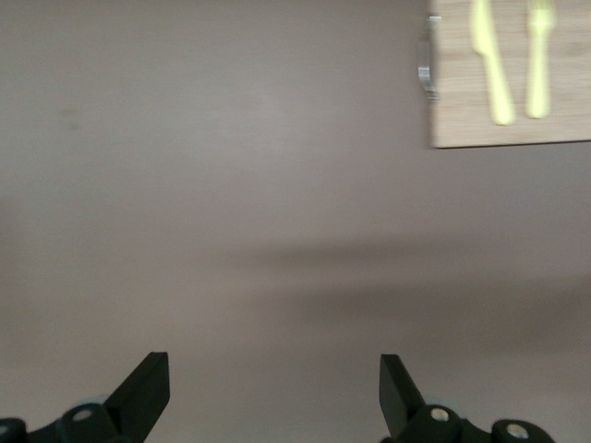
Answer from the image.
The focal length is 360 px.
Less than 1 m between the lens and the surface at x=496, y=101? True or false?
true
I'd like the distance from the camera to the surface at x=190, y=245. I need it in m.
0.524
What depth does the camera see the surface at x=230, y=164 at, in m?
0.507
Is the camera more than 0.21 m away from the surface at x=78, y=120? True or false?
true
